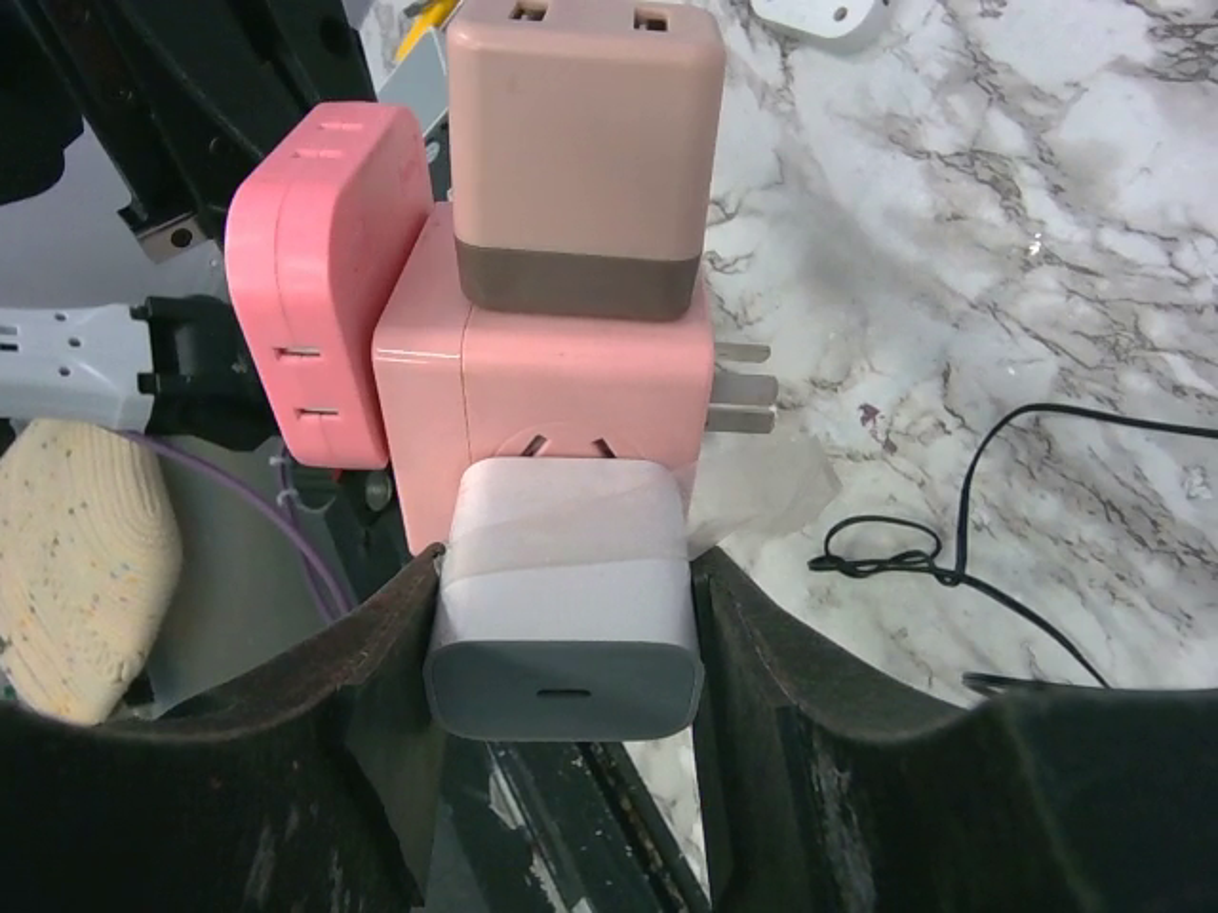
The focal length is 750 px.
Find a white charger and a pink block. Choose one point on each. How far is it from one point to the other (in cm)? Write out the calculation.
White charger: at (564, 636), depth ~ 10.8 cm
Pink block: at (328, 217), depth ~ 11.6 cm
Difference across the image ~ 7.4 cm
Depth difference = 11.6 - 10.8 = 0.8 cm
Distance = sqrt(difference across the image**2 + depth difference**2) = sqrt(7.4**2 + 0.8**2) = 7.4 cm
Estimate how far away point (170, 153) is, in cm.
19.3
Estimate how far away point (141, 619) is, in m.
0.722
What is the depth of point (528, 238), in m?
0.122
